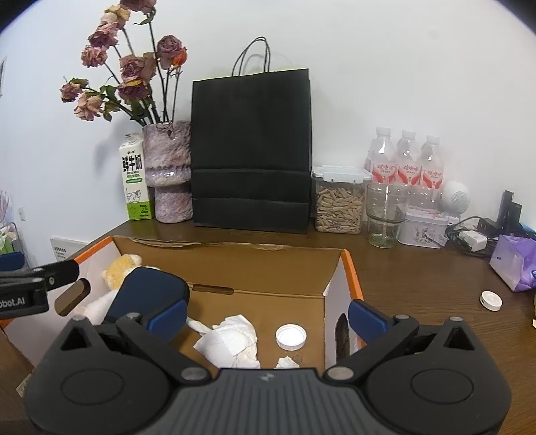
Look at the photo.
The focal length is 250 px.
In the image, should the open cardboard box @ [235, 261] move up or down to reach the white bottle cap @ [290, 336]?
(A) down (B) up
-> A
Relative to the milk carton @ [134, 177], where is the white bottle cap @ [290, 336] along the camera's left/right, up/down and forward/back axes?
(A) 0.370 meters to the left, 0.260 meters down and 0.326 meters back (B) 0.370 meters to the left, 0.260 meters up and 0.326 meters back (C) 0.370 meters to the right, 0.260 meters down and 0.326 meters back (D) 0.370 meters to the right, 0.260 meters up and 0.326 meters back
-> C
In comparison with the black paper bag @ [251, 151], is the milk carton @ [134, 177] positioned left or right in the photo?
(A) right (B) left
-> B
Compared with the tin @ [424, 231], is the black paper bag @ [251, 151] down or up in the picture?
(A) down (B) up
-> B
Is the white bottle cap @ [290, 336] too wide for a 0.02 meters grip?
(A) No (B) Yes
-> B
